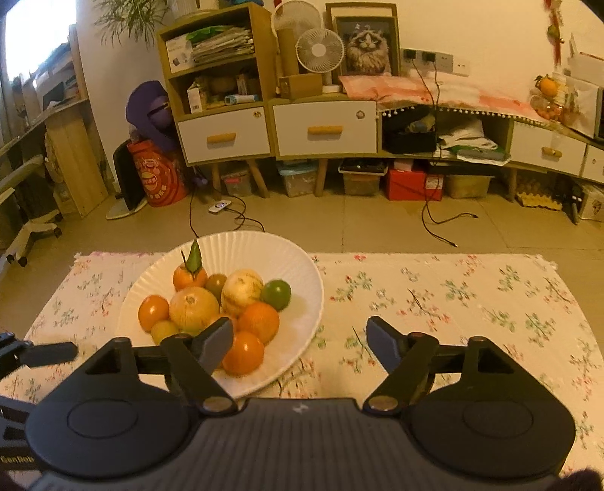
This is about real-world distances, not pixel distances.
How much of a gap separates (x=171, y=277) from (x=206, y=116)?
2.817ft

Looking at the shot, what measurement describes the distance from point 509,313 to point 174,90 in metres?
1.211

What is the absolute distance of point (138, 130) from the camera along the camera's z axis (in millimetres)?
1005

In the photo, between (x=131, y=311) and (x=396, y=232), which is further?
(x=396, y=232)

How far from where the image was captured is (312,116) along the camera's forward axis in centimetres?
89.2

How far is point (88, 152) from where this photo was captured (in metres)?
1.323

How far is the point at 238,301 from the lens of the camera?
0.246 meters

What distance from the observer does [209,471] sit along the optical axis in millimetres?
37

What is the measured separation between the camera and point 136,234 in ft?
3.599

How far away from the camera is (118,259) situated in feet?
1.284

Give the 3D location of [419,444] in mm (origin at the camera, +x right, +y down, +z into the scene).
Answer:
(24, 37, 43)

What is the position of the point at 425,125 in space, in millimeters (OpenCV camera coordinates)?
(431, -448, 818)

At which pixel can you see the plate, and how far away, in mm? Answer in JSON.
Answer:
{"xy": [159, 272], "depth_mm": 300}

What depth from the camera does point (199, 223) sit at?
1081 mm

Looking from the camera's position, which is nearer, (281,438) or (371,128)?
(281,438)

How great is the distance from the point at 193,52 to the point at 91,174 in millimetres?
1153

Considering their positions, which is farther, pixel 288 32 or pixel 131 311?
pixel 288 32

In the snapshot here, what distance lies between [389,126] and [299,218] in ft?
1.550
